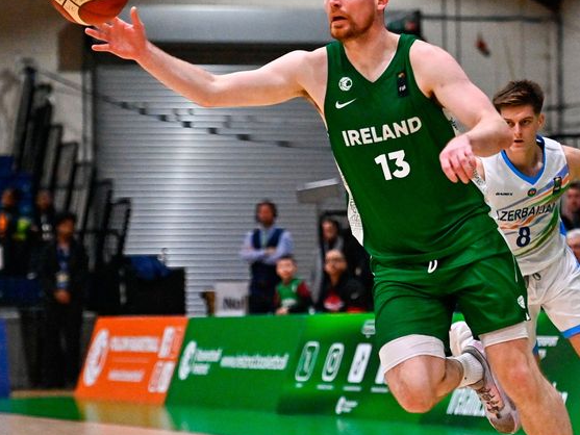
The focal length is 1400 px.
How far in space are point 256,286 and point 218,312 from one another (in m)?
1.38

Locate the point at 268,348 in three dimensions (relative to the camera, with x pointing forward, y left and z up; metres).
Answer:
(13.97, 0.22, -1.30)

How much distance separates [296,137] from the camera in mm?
24515

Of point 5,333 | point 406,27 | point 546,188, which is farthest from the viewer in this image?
point 406,27

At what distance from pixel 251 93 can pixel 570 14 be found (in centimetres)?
1950

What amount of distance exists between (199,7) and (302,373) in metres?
11.7

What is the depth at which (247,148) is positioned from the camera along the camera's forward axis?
24.3 meters

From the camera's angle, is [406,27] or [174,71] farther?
[406,27]

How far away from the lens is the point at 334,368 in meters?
13.1

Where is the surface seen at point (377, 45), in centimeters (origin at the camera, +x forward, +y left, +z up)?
(555, -35, 68)

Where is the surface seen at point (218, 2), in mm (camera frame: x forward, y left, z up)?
(24090, 1228, 3678)

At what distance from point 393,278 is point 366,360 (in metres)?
7.05

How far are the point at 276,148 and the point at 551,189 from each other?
56.8 ft

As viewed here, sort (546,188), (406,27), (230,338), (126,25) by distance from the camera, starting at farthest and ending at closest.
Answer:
(406,27) → (230,338) → (546,188) → (126,25)

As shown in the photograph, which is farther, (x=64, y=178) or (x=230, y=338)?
(x=64, y=178)

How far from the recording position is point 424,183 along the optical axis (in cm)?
544

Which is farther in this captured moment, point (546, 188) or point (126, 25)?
point (546, 188)

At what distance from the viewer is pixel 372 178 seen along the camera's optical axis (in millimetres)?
5493

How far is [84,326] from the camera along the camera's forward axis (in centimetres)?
1952

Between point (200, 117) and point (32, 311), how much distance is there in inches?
260

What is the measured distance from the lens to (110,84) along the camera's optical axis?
2409 centimetres

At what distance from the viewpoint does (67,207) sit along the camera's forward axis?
21.3 meters

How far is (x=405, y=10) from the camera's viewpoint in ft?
80.2
